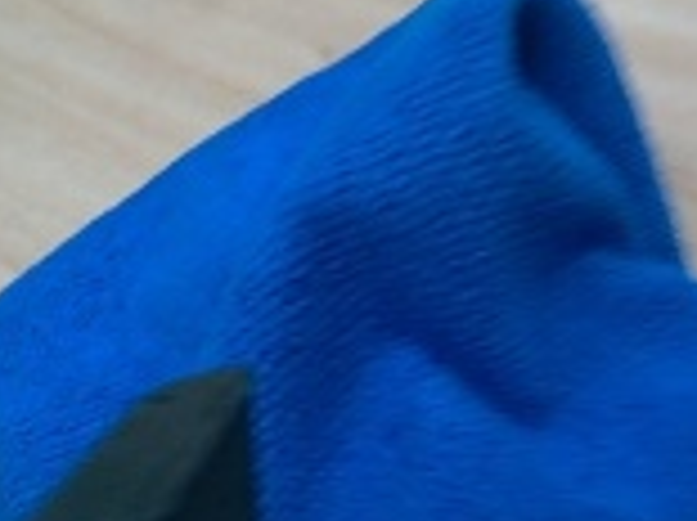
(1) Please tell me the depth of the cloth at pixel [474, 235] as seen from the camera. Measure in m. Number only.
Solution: 0.159
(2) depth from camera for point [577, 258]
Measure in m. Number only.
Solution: 0.167
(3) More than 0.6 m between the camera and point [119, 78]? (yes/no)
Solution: no
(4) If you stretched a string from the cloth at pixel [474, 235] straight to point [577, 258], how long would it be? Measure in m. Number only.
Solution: 0.021
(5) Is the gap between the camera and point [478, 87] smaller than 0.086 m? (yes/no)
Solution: no
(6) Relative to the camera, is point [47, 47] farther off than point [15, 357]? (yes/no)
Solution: yes
